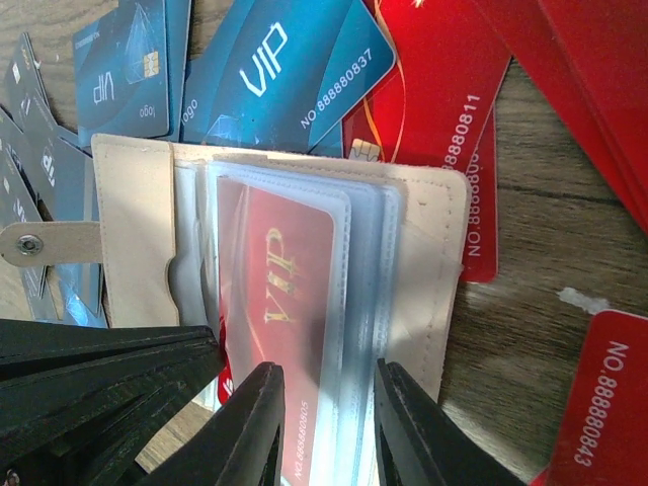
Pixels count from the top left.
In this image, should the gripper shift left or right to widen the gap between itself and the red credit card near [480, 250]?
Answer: left
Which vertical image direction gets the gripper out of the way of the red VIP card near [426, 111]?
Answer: down
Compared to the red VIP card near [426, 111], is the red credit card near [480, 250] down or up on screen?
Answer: down
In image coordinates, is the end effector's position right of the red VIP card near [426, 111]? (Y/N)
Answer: N
